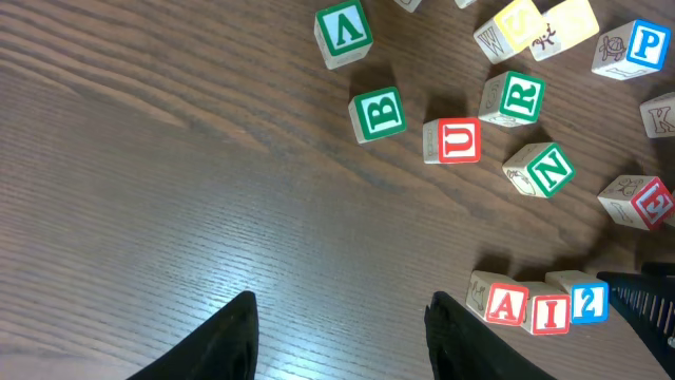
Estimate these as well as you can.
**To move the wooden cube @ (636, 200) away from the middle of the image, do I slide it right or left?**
right

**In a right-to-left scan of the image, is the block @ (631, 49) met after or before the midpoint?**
before

